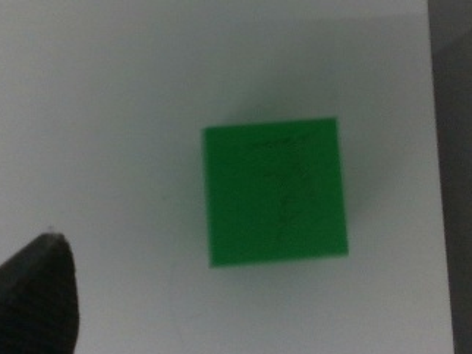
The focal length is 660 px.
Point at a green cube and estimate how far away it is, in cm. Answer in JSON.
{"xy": [273, 193], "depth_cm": 23.5}
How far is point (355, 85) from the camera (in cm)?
29.9
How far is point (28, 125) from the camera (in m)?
0.29
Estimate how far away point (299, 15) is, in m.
0.30
